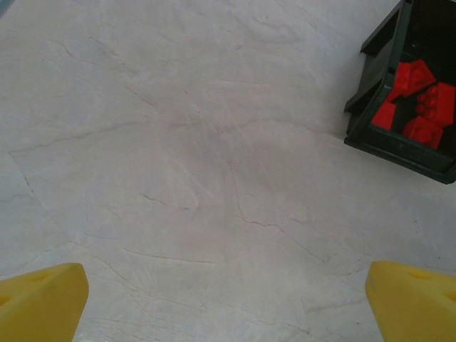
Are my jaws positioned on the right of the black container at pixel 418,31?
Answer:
No
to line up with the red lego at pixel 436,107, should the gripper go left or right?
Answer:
right
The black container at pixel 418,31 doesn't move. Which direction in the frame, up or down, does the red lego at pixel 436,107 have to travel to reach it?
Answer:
up
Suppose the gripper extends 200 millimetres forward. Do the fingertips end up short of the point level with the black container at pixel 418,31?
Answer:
Yes
